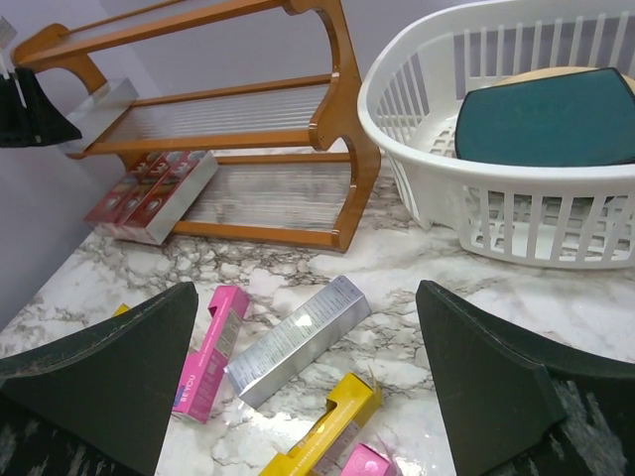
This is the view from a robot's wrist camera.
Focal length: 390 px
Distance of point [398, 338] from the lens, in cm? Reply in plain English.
The depth of point [398, 338] is 42 centimetres.
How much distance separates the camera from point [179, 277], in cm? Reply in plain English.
In camera coordinates, point [179, 277] has a depth of 60 centimetres.
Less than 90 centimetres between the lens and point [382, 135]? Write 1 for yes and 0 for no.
1
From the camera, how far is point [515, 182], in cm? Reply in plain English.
The camera sees point [515, 182] at a depth of 31 centimetres.
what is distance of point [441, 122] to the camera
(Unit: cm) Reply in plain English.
Relative to the camera, point [441, 122] sits at a depth of 61 centimetres.
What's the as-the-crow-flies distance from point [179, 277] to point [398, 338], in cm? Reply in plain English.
The real-world distance between point [179, 277] and point [398, 338] is approximately 35 centimetres.
